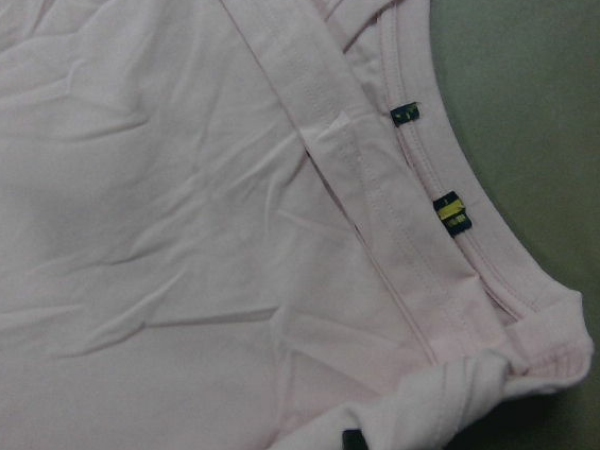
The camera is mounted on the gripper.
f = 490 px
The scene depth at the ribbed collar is 0.228 m.
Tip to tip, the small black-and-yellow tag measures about 0.018 m.
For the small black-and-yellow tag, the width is 0.012 m.
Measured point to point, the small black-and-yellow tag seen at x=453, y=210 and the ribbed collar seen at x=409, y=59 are 0.073 m apart.
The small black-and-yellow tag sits 0.223 m from the camera.
